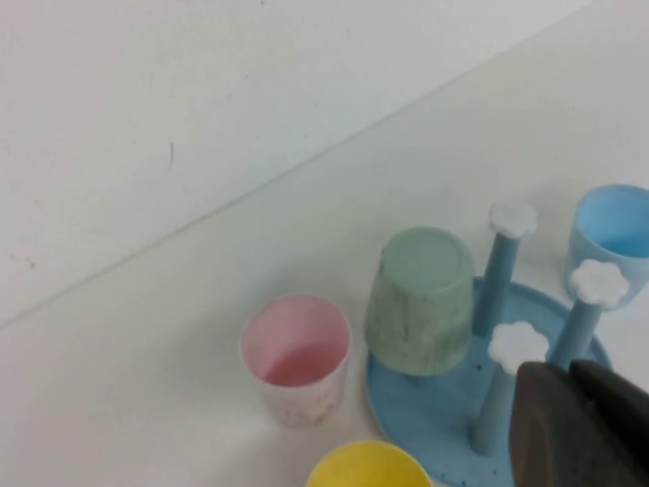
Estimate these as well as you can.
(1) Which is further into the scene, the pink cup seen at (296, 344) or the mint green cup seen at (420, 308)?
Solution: the pink cup
